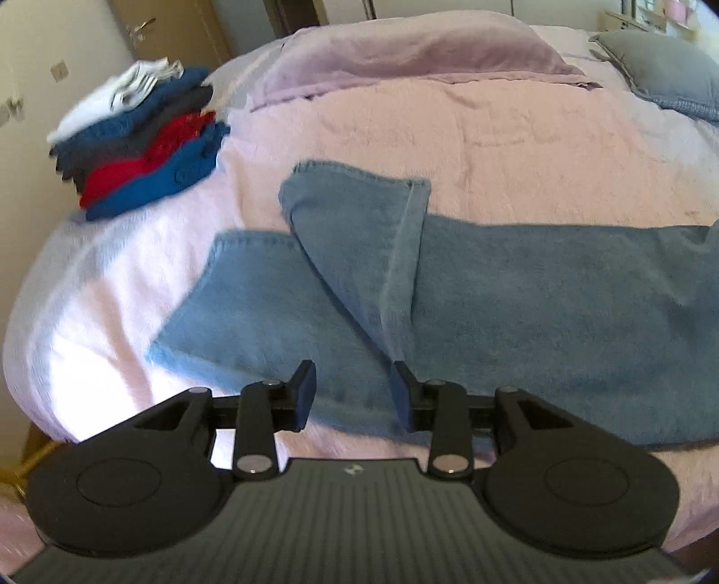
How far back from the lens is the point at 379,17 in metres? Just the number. 1.563
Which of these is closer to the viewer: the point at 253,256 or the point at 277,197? point at 253,256
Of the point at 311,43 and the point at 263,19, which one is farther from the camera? point at 263,19
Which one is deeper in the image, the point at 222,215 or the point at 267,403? point at 222,215
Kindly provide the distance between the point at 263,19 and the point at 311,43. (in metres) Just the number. 2.521
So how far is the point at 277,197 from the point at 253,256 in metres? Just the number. 0.123
